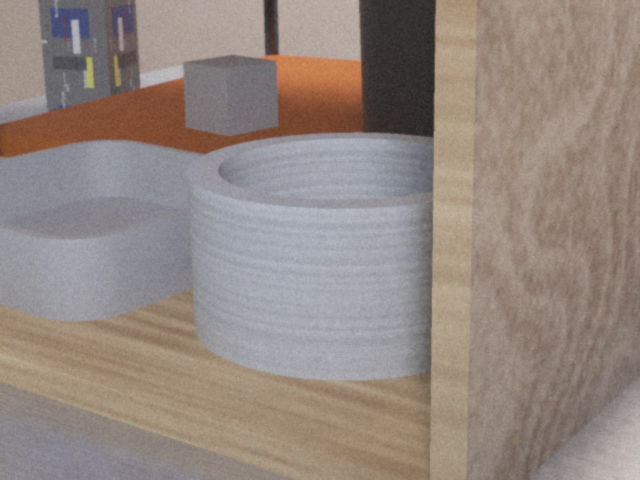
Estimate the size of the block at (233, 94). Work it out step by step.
True span ~ 4.7 cm
Opposite edges: (185, 96), (277, 94)
Span in pixels = sqrt((277 - 185)**2 + (96 - 94)**2) = 92 px
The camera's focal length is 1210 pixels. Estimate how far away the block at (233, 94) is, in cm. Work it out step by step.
Depth = focal length * true span / span in pixels = 1210 * 4.7 / 92 = 61.8 cm
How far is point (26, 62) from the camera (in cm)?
463.0
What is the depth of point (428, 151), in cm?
38.2
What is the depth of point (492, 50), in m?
0.240
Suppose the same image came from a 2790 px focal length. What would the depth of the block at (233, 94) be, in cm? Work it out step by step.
Depth = focal length * true span / span in pixels = 2790 * 4.7 / 92 = 142.5 cm
